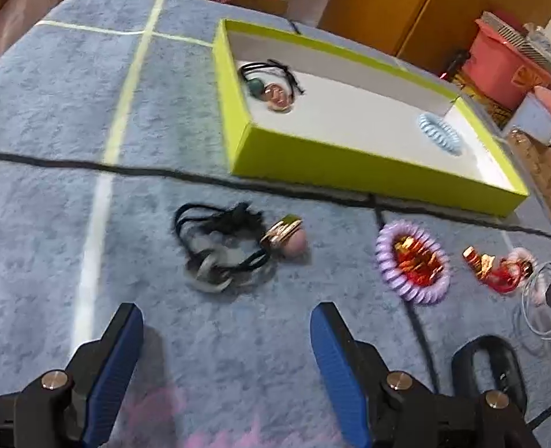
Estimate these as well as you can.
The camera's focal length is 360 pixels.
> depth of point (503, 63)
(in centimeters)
86.2 centimeters.
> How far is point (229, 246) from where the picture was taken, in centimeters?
14.9 centimeters.
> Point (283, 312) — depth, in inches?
5.8 inches.
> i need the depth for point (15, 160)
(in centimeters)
13.6 centimeters.
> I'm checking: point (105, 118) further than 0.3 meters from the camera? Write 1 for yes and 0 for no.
0
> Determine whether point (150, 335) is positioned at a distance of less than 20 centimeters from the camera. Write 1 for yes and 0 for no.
1
